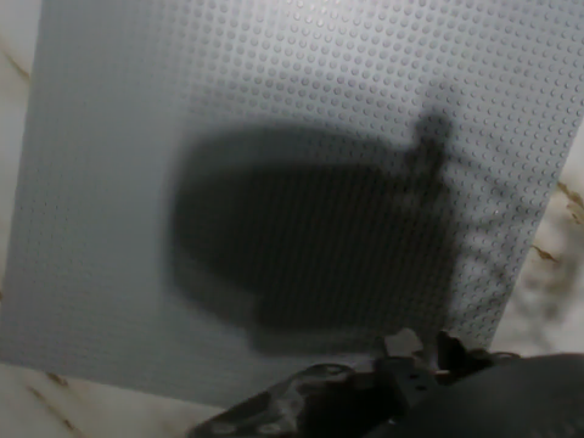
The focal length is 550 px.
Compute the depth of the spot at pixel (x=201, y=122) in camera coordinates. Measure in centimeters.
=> 40.0
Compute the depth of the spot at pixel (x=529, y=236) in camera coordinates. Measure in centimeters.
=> 42.2
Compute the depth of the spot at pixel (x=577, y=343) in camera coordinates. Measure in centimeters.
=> 45.0
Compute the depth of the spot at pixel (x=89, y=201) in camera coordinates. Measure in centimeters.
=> 41.7
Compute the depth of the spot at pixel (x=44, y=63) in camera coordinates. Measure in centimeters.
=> 39.1
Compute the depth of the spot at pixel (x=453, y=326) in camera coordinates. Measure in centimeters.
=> 44.4
